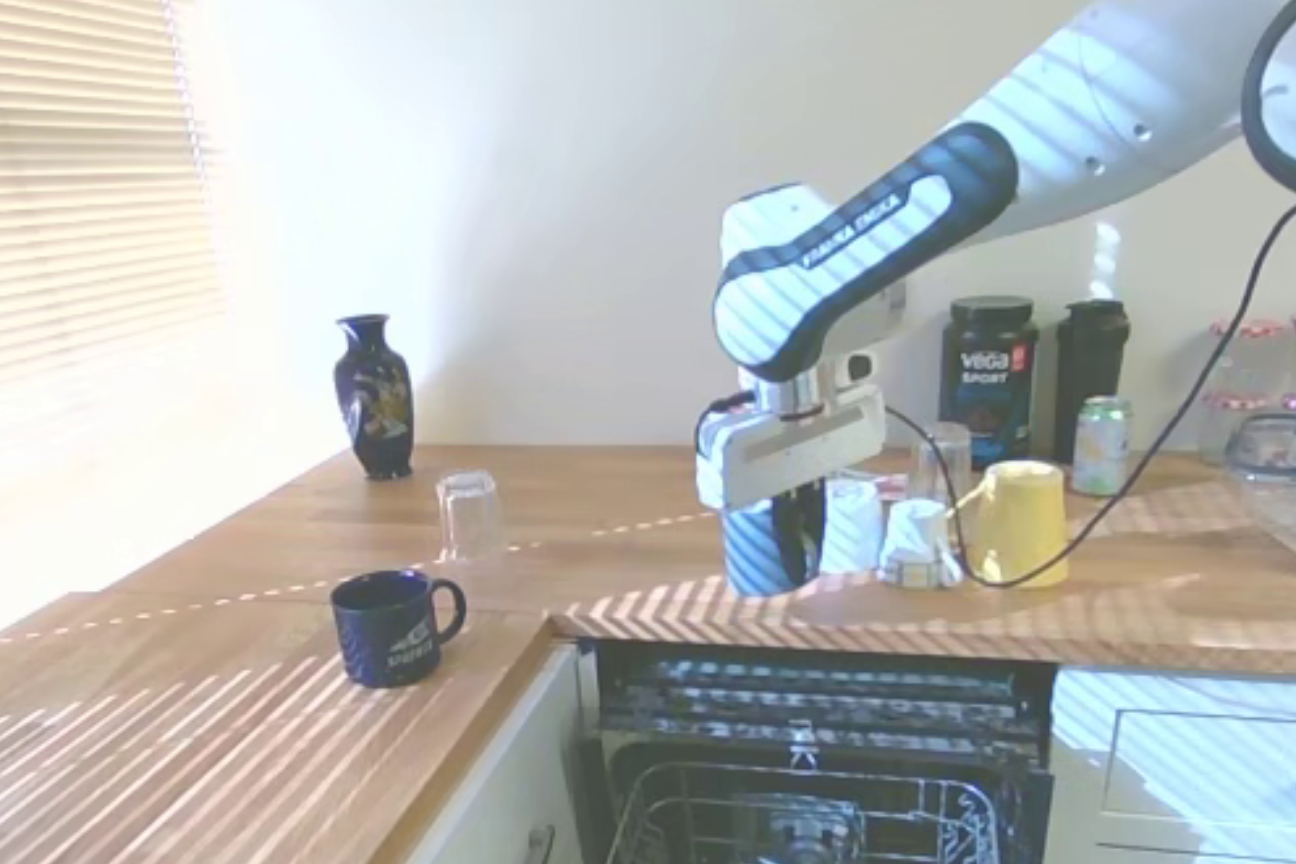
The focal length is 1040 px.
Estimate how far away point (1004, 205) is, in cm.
61.7
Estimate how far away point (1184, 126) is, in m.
0.56
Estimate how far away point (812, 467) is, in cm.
94.1
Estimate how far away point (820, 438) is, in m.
0.94
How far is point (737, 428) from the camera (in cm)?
88.7
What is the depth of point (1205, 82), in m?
0.53
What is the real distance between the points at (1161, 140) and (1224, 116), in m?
0.03
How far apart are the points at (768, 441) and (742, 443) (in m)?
0.03
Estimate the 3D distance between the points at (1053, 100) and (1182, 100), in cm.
6.8
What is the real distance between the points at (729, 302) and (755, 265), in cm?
3.3
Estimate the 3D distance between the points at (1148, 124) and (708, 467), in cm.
42.0
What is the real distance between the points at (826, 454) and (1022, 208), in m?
0.35
